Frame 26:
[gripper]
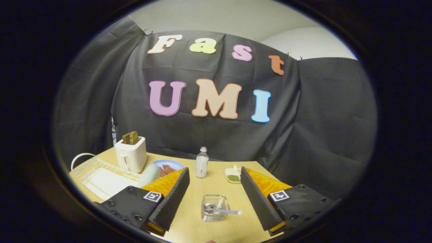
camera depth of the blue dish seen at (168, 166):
0.576 m
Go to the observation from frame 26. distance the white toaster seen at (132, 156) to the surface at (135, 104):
0.584 m
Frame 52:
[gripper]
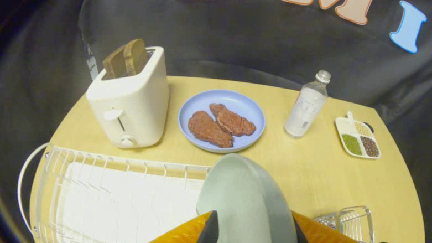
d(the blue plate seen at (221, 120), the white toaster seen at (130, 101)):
0.229 m
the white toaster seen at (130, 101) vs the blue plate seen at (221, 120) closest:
the white toaster
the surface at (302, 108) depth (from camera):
0.371 m
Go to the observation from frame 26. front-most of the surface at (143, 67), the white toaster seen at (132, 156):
the white toaster seen at (132, 156)
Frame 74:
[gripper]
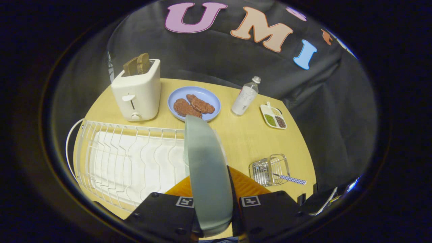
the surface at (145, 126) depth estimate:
0.316 m
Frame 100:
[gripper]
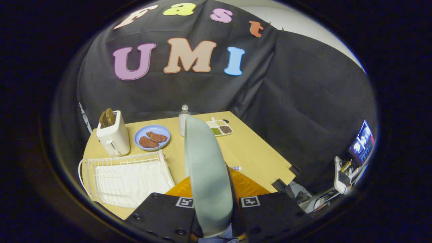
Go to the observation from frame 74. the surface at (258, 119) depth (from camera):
0.515 m
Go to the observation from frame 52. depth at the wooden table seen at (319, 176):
0.352 m
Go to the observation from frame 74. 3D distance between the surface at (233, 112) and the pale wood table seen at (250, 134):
0.129 m
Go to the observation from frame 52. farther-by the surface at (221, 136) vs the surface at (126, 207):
0.137 m
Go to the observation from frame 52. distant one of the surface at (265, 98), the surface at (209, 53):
the surface at (209, 53)
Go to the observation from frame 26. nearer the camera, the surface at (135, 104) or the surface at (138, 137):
the surface at (138, 137)
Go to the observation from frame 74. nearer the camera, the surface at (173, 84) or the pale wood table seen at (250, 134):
the pale wood table seen at (250, 134)
